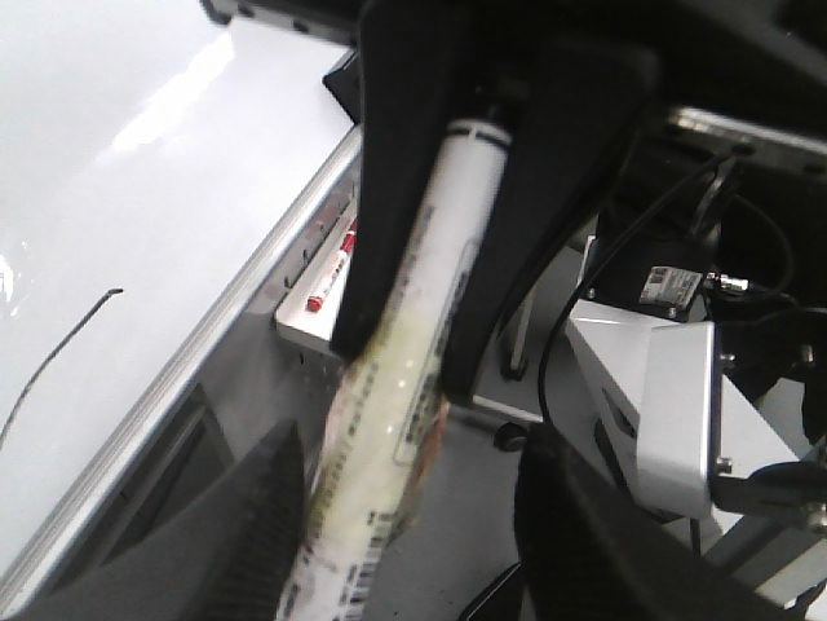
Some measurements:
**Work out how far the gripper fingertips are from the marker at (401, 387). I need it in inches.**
approx. 0.7in

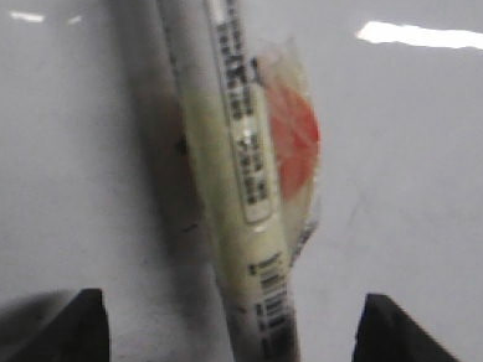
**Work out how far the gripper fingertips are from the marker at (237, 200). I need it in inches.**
approx. 1.1in

